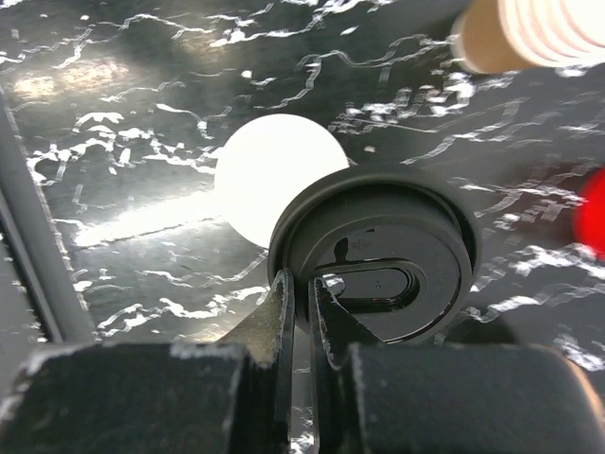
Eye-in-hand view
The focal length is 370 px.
<question>Order the point at (411, 67) and the round black lid near (378, 270) by distance to the camera: which is closest? Format: JSON</question>
<answer>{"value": "round black lid near (378, 270)"}</answer>
<question>Taking depth into account, what's the distance between the round black lid near (378, 270) and the point at (412, 25) (inches)? Format: JSON</question>
<answer>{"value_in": 10.6}</answer>
<question>From the camera's point of view, is the point at (380, 106) more than 7 inches away? Format: JSON</question>
<answer>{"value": true}</answer>
<question>Tell me the distance between the point at (319, 16) and the point at (303, 428). In inches, please. Format: JSON</question>
<answer>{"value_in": 15.7}</answer>
